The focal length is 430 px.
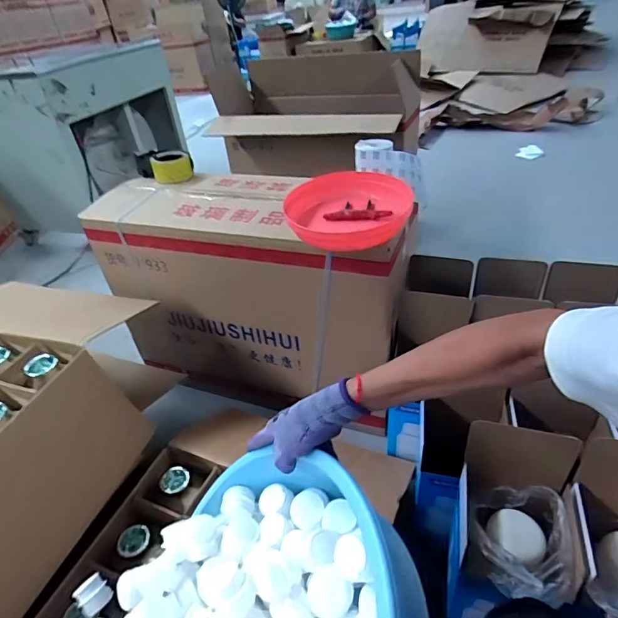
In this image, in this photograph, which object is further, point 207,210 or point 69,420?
point 207,210

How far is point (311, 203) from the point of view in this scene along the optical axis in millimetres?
857

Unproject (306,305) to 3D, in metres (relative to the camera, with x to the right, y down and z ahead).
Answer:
(-0.006, -0.007, 0.895)

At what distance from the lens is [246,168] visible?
1.817 metres

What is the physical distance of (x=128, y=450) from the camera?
0.847m

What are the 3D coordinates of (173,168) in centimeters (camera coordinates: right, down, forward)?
(-34.7, -36.0, 110.6)

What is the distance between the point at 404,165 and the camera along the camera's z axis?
0.895 meters

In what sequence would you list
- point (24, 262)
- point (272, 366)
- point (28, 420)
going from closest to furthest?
point (28, 420), point (272, 366), point (24, 262)

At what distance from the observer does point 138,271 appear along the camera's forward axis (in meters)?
1.023

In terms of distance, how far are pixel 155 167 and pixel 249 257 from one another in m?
0.441

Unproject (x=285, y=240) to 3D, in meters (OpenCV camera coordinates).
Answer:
(-0.045, -0.131, 0.824)

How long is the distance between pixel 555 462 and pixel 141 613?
55.6 centimetres

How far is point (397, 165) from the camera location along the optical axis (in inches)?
34.97

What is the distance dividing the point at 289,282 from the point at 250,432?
330mm

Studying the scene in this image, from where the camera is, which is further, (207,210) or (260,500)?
(207,210)

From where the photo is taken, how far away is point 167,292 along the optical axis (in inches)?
39.93

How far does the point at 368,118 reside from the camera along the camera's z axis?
4.767 feet

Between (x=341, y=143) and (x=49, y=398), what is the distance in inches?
48.21

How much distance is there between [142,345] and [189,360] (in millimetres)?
145

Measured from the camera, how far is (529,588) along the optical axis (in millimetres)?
536

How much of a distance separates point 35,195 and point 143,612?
2052 millimetres

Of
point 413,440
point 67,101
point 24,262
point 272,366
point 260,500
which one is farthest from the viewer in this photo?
point 24,262

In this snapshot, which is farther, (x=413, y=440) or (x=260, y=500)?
(x=413, y=440)
